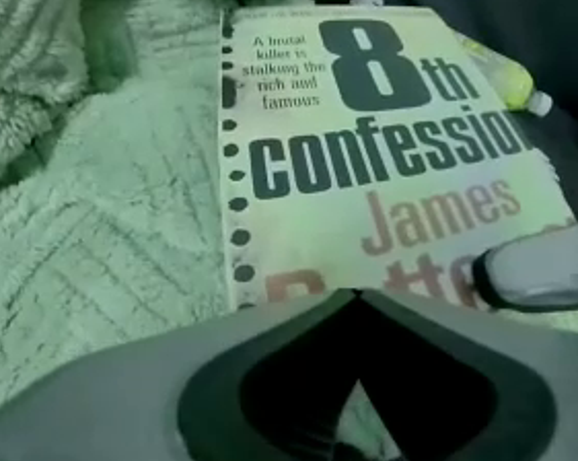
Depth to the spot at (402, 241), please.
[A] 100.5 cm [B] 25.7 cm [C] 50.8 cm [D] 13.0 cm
D

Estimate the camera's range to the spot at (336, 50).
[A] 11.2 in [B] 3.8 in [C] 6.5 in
C

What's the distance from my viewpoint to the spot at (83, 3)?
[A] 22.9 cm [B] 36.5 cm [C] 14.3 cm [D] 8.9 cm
C

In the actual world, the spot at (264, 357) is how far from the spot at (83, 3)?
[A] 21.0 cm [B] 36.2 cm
A

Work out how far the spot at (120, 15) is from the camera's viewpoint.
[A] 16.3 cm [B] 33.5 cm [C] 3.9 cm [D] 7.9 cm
A

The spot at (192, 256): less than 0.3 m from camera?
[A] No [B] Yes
B

